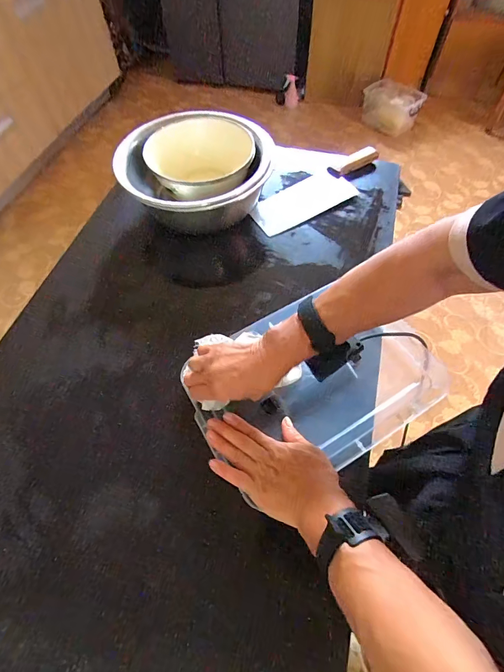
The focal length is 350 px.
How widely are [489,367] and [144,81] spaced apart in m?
2.298

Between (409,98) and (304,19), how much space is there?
0.710 m

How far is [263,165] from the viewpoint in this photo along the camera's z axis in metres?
0.628

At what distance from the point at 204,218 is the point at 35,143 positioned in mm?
1609

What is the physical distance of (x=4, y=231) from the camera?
5.395 feet

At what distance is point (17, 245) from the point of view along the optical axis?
166.1 cm

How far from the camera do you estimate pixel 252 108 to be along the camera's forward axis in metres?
2.208

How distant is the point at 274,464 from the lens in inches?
16.76

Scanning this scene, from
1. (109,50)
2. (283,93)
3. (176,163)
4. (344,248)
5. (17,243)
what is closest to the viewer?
(344,248)

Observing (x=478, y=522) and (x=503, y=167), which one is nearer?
(x=478, y=522)

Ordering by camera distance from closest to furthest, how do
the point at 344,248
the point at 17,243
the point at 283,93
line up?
the point at 344,248 → the point at 17,243 → the point at 283,93

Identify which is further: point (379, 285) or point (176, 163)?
point (176, 163)

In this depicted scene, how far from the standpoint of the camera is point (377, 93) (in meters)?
2.023

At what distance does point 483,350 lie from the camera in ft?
4.389

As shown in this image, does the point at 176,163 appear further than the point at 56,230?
No

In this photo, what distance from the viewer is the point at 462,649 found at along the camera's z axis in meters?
0.227

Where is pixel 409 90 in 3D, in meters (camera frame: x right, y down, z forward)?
(0.903, -1.411, 2.018)

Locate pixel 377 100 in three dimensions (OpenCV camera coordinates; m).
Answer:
(0.721, -1.357, 2.023)

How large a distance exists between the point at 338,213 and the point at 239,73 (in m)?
2.014

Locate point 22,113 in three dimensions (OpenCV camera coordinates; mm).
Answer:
(-1078, -1045, 1650)

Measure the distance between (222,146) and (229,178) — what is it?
0.147 m

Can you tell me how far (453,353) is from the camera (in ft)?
4.457

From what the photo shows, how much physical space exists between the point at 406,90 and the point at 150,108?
148.7 centimetres
